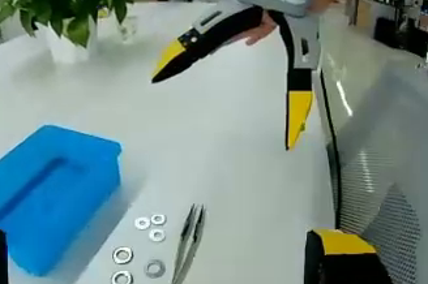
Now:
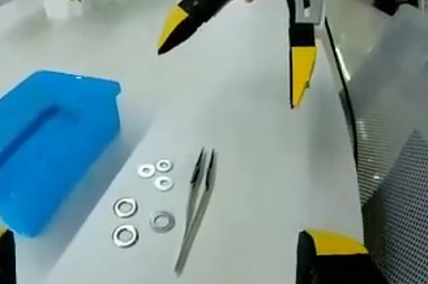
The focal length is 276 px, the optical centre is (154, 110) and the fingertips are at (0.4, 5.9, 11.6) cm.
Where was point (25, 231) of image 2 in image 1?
[33, 270]
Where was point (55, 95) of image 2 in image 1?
[61, 149]
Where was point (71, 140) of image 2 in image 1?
[74, 190]
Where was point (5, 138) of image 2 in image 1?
[15, 186]
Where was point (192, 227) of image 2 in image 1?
[180, 274]
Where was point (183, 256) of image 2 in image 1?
out of view
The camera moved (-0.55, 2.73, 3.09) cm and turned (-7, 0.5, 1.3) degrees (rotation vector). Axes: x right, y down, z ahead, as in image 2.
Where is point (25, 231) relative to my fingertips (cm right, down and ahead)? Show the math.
In image 1: (33, 270)
Lens distortion: too large to triangulate
Depth by eye ≈ 18.0 cm
Right of the camera ≈ -9.9 cm
Down from the camera ≈ 9.2 cm
Offset = (right, down, depth) − fingertips = (-9.9, 9.2, 18.0) − (0.4, 5.9, 11.6) = (-10.3, 3.3, 6.4) cm
If I closed now, would that point be between the fingertips? no
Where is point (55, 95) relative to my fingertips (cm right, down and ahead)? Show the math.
In image 1: (61, 149)
Lens distortion: too large to triangulate
Depth by eye ≈ 31.8 cm
Right of the camera ≈ -11.9 cm
Down from the camera ≈ -1.8 cm
Offset = (right, down, depth) − fingertips = (-11.9, -1.8, 31.8) − (0.4, 5.9, 11.6) = (-12.3, -7.7, 20.2) cm
If I closed now, would that point be between the fingertips? no
